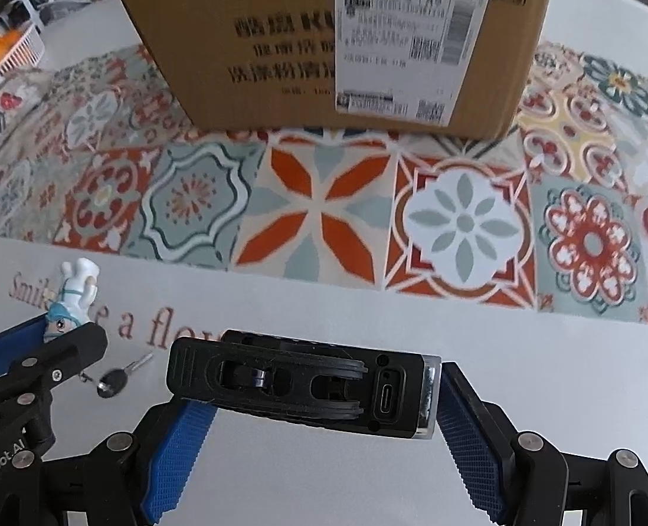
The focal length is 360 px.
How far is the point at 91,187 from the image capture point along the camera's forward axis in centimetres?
27.1

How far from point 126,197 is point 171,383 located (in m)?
0.22

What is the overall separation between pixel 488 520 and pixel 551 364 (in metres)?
0.09

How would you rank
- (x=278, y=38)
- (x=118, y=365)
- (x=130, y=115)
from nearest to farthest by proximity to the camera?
(x=278, y=38)
(x=118, y=365)
(x=130, y=115)

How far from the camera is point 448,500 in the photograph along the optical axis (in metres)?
0.15

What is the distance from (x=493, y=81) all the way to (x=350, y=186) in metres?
0.11

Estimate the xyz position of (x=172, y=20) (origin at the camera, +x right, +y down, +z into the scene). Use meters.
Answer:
(-0.088, -0.143, 0.165)

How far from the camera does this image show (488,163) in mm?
222

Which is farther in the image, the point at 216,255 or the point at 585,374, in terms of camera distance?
the point at 216,255

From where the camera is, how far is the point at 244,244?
8.75 inches

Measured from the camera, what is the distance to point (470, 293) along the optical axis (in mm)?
190

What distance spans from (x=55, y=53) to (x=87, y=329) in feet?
2.17

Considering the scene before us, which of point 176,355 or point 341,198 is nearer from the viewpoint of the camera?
point 176,355

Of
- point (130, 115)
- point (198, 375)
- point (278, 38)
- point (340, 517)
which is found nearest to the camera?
point (198, 375)

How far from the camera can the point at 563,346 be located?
0.17 meters

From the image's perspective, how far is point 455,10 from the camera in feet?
0.46

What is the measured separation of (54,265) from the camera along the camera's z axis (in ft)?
0.80

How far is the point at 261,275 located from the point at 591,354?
20.2cm

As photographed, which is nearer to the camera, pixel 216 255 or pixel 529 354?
pixel 529 354

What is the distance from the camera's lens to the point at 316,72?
19.7cm

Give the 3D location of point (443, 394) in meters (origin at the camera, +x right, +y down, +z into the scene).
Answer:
(0.037, 0.040, 0.103)

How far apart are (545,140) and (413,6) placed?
15.0 centimetres

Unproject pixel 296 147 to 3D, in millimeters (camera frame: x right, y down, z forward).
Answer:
(-19, -81, 248)
